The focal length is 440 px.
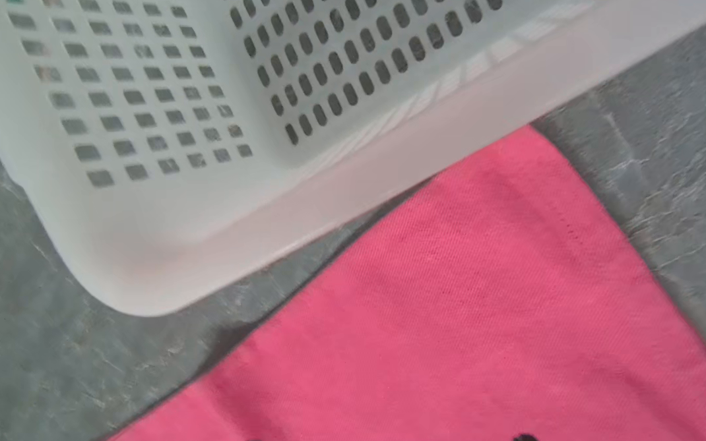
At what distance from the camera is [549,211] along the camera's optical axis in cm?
19.8

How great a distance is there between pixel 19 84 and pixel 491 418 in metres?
0.244

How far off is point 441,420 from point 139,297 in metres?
0.159

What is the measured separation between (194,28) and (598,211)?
0.213m

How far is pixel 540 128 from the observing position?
0.640 feet

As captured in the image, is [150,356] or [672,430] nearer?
[672,430]

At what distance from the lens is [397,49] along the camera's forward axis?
20.9 centimetres

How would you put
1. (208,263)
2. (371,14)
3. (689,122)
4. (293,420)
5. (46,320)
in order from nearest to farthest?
1. (208,263)
2. (689,122)
3. (371,14)
4. (293,420)
5. (46,320)

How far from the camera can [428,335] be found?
22.8 centimetres

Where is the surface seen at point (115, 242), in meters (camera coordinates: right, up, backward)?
(-0.084, -0.007, -0.166)

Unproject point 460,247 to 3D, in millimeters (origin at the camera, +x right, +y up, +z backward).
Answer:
(54, -12, -216)

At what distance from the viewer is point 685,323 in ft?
0.598

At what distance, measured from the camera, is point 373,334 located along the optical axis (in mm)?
239

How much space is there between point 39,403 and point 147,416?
0.103 meters

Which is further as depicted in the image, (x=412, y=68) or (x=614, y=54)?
(x=412, y=68)

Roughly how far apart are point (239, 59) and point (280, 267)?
0.106 metres

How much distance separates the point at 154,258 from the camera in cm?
16.5

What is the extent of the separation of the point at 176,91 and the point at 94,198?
0.066 meters

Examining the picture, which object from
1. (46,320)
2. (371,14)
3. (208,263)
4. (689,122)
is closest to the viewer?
(208,263)

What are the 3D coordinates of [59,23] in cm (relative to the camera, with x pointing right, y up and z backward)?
(-11.7, 7.4, -19.0)

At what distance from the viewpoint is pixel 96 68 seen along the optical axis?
0.192 m

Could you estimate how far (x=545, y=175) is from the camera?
197 millimetres

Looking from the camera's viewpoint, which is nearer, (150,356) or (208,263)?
(208,263)
